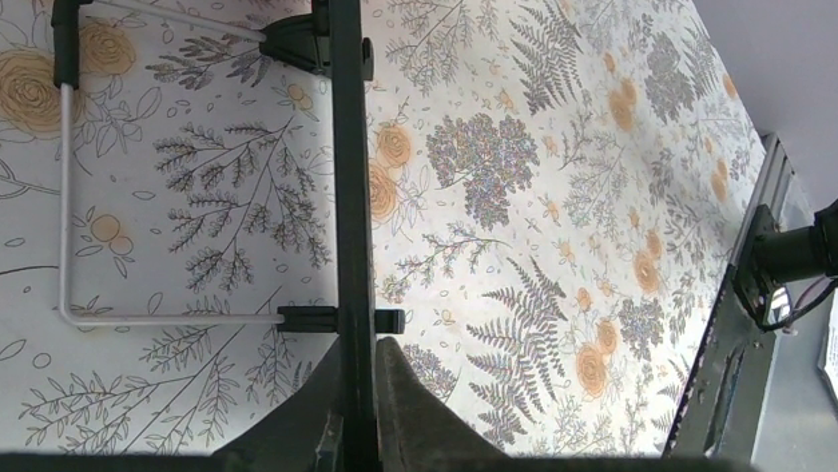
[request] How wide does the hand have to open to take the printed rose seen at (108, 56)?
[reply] 2.3 cm.
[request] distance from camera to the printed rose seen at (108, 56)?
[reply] 26.8 cm.
